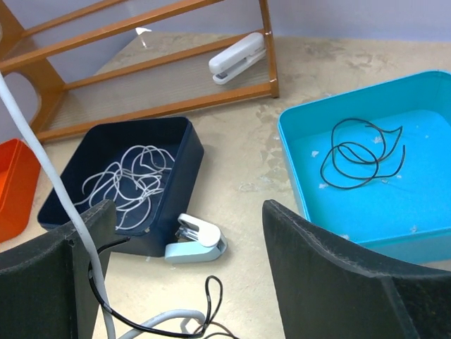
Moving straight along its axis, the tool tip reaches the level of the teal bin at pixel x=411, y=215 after 7.2 cm.
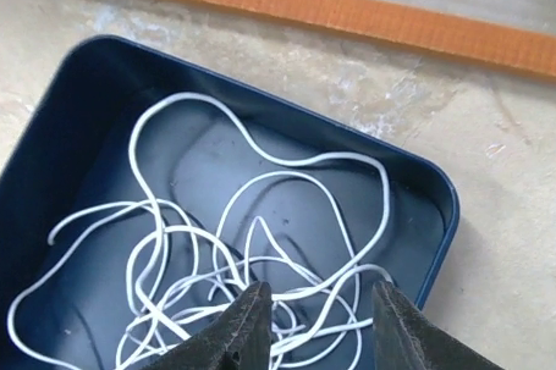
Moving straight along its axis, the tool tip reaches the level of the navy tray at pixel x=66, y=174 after 10.4 cm.
